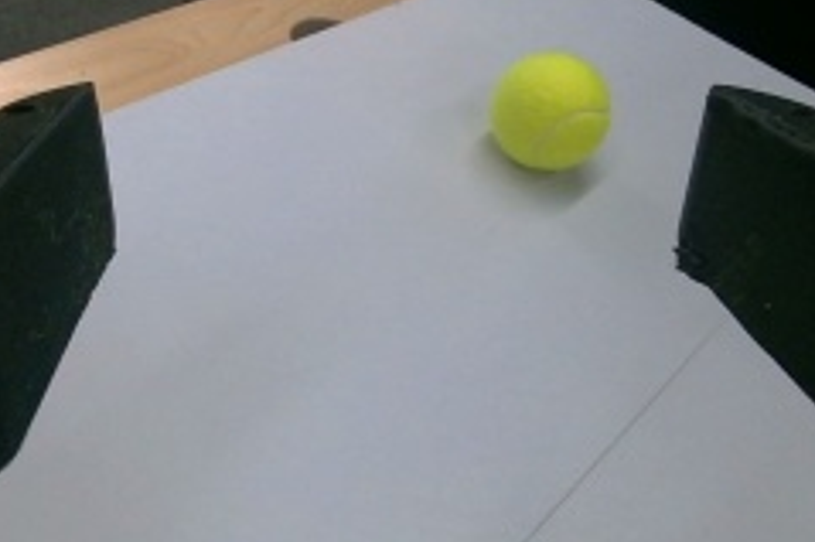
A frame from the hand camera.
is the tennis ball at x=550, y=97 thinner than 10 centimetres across Yep
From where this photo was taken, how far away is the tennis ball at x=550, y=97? Along the camera's viewing axis, the tennis ball at x=550, y=97 is 39 centimetres out.
